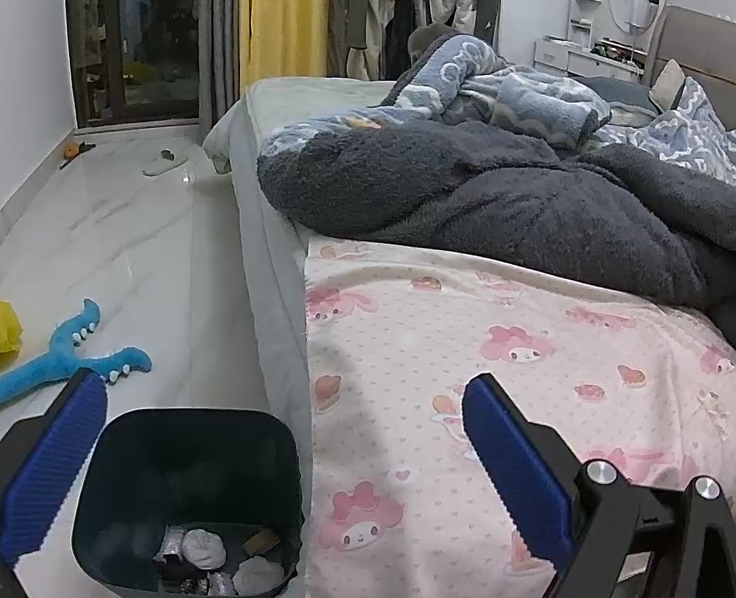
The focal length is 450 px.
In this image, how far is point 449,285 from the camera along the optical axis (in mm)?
429

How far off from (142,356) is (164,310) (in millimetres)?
194

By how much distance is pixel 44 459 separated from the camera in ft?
0.227

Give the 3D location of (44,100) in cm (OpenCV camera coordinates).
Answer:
(-140.4, -86.4, 145.1)

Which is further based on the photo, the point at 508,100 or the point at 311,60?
the point at 311,60

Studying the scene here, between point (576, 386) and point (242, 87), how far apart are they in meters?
1.963

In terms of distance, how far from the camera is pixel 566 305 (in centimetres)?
43.8

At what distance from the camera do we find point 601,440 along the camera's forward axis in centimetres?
28.9

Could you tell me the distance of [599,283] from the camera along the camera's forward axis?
1.516 feet

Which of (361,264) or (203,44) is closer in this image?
(361,264)

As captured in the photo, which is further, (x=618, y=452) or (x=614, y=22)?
(x=614, y=22)

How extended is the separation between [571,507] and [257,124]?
97.3 cm

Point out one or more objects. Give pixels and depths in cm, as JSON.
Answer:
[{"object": "blue toy guitar", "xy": [24, 378], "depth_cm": 69.8}, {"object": "bed", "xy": [540, 217], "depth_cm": 46.5}, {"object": "dark teal bin", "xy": [188, 509], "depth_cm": 58.2}]

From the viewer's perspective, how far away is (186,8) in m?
1.850

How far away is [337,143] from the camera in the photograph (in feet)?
1.455

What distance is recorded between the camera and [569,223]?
45.8 cm

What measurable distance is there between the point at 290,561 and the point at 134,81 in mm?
2418

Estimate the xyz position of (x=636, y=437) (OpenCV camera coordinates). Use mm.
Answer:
(213, 111, 292)
